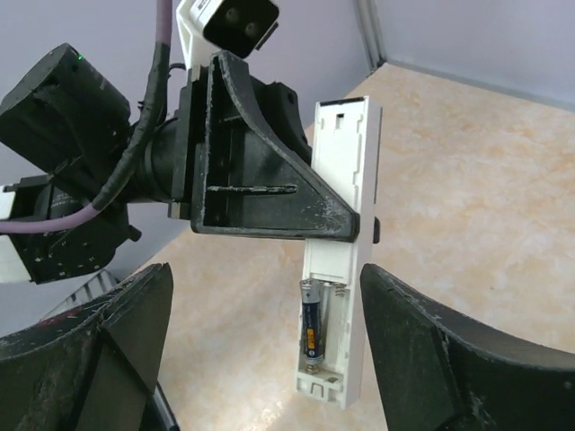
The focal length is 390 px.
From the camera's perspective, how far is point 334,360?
189 millimetres

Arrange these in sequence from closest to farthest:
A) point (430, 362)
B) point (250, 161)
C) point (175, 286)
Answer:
point (430, 362) < point (250, 161) < point (175, 286)

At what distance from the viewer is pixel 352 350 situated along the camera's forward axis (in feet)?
0.607

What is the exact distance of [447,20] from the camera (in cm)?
67.2

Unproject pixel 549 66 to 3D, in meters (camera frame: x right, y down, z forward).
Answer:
(0.390, -0.222, 0.588)

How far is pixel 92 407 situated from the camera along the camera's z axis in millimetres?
81

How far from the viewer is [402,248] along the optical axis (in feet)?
1.765

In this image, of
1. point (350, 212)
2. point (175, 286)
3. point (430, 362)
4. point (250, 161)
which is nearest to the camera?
point (430, 362)

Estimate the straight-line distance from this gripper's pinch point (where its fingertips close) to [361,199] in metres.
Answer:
0.065

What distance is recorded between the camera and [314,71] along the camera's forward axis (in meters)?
0.803

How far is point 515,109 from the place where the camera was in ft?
2.033

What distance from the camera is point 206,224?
0.205 metres

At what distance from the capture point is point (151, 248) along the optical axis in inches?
29.96

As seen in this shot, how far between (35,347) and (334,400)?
0.489 feet

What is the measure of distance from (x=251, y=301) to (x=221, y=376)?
0.112 metres

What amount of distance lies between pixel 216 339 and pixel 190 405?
91 millimetres

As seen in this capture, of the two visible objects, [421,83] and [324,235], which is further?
[421,83]

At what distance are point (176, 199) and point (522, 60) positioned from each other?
632 mm

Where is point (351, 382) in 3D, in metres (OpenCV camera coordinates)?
(0.030, 0.079, 0.185)

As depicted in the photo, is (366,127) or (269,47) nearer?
(366,127)

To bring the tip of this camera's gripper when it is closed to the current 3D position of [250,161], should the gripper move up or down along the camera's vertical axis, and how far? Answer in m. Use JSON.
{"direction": "up", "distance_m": 0.051}

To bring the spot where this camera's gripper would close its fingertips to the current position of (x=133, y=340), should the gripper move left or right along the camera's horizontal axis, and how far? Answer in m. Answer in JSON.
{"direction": "left", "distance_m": 0.033}

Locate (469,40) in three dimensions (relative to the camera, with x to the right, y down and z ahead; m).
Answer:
(0.307, -0.296, 0.665)

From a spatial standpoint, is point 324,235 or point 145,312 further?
point 324,235

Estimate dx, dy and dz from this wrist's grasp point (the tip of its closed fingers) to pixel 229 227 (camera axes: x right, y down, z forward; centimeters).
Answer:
(-2.3, -1.5, 6.2)

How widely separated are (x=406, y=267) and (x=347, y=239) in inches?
14.38

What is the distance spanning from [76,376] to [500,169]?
60.3cm
